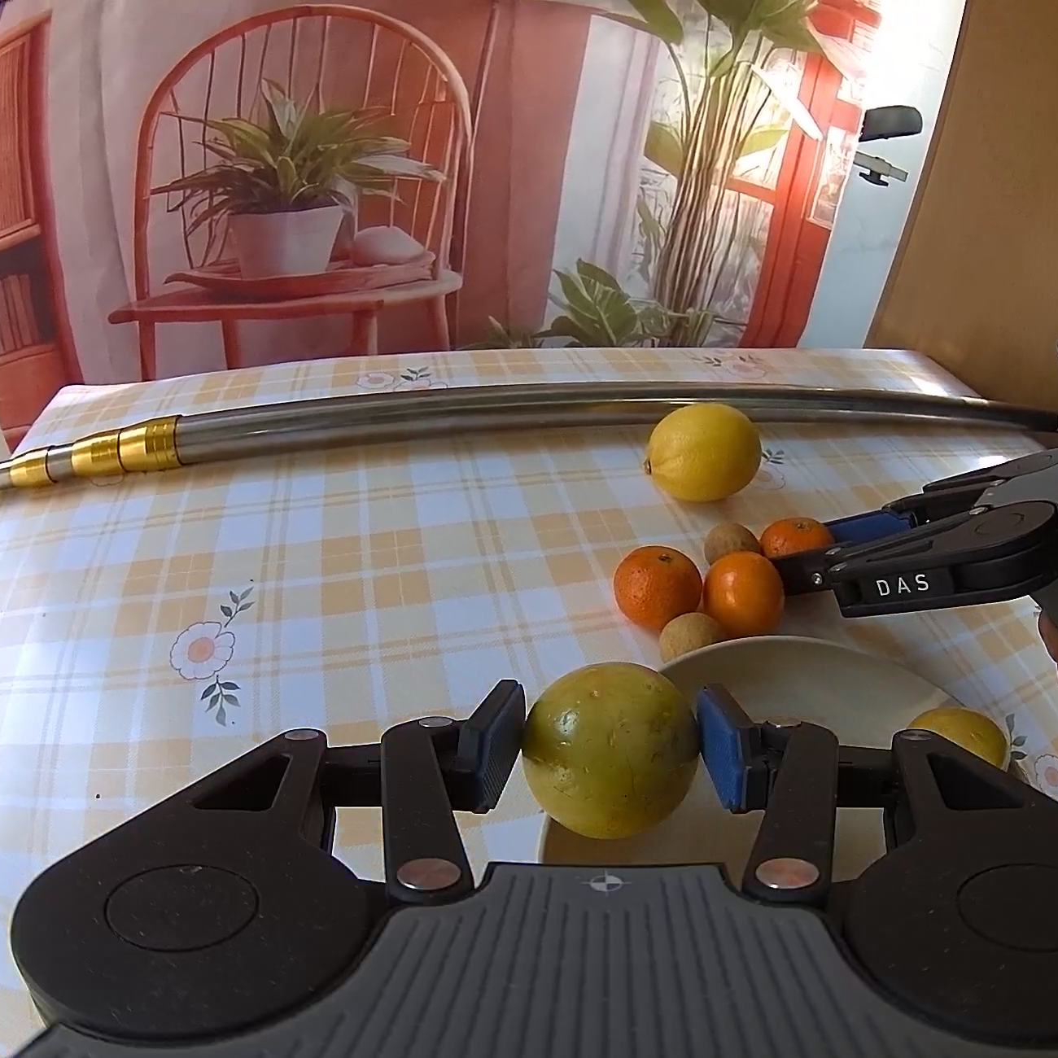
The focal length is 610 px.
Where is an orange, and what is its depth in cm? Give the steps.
Location: (657, 582)
Edge pixels: (618, 607), (694, 562)
Apparent size = √((694 - 618)² + (607 - 562)²) = 88 px
Actual size ≈ 3.7 cm
Distance from the camera = focal length · actual size / apparent size = 610 · 3.7 / 88 = 25.6 cm
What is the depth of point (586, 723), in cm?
13.3
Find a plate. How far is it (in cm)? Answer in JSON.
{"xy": [860, 696], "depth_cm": 22.9}
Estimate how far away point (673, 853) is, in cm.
18.3
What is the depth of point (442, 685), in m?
0.22
